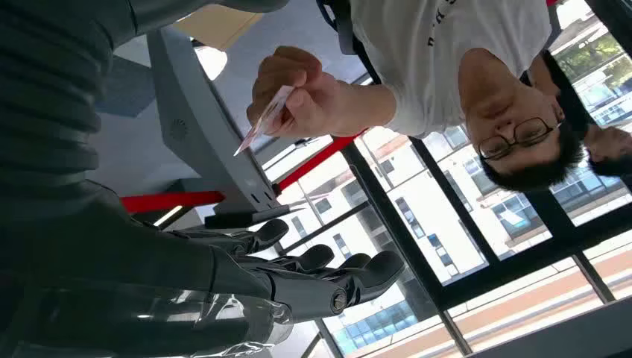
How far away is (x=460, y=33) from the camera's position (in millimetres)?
784

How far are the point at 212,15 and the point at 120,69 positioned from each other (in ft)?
4.20

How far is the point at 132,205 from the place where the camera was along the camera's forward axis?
1.05 meters

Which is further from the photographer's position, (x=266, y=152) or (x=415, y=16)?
(x=266, y=152)

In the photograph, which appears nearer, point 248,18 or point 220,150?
point 248,18

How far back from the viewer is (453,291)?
2902 millimetres

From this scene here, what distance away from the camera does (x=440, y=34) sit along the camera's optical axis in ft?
2.60

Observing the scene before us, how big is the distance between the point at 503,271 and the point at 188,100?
2828 mm

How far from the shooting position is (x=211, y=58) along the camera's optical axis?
1.78 meters

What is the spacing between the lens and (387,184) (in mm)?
3344

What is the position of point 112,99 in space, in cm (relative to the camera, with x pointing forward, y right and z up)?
(172.3, -109.3, 45.3)

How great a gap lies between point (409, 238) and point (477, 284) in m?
0.70

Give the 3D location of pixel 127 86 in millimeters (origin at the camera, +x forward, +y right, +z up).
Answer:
(1691, -997, 516)

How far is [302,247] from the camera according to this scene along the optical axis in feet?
12.51

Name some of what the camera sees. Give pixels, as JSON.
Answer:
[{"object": "card", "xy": [263, 123]}]

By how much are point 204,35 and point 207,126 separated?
0.74 m

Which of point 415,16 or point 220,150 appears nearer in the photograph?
point 415,16

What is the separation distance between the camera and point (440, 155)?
3.14 metres
